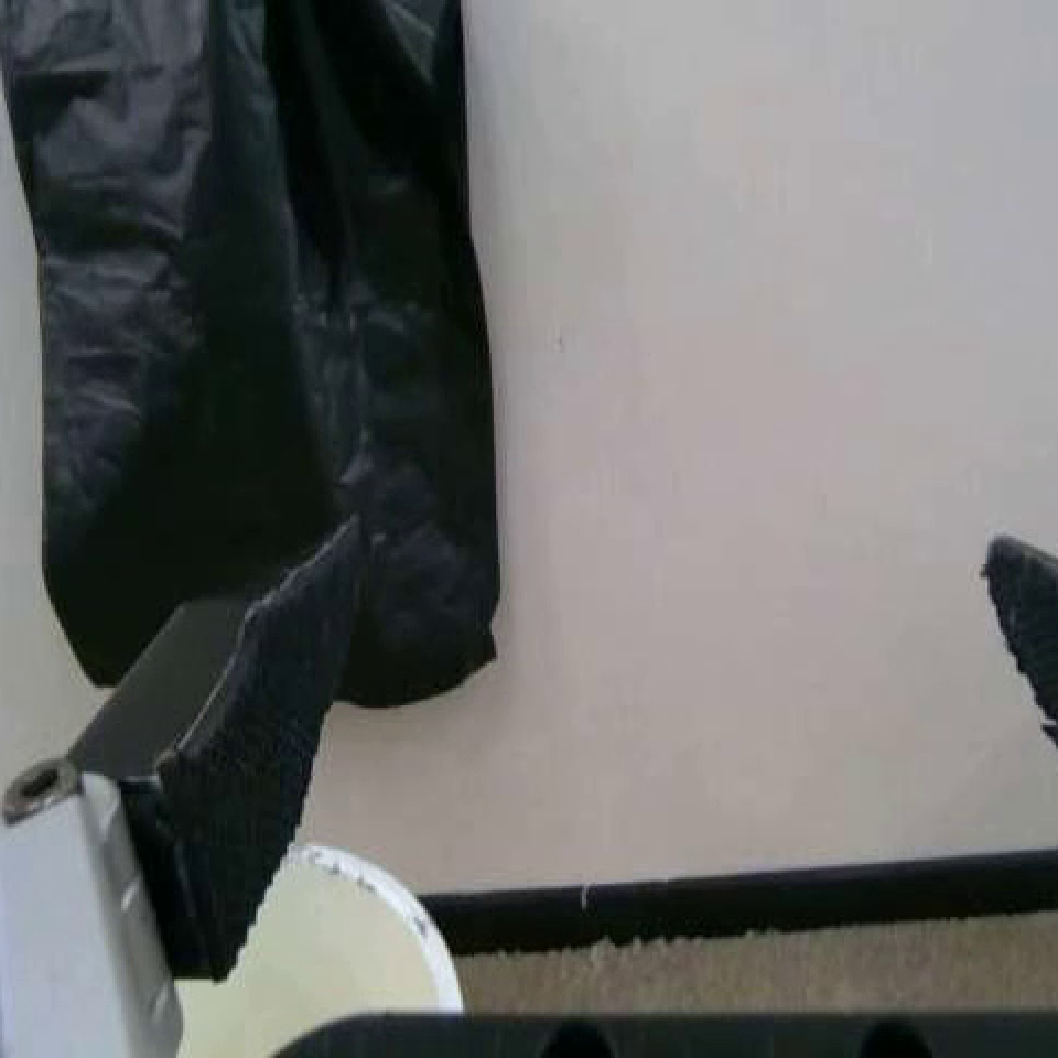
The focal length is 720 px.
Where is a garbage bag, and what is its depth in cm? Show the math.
Pixel: (241, 166)
Edges: (44, 365), (484, 328)
Size in the image = √((484 − 44)² + (365 − 328)²) = 442 px
Actual size ≈ 30.2 cm
Distance from the camera = focal length × actual size ÷ size in the image = 720 × 30.2 ÷ 442 = 49.2 cm
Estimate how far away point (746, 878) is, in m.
0.69
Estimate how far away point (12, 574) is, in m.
0.59
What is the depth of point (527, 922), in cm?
69.6
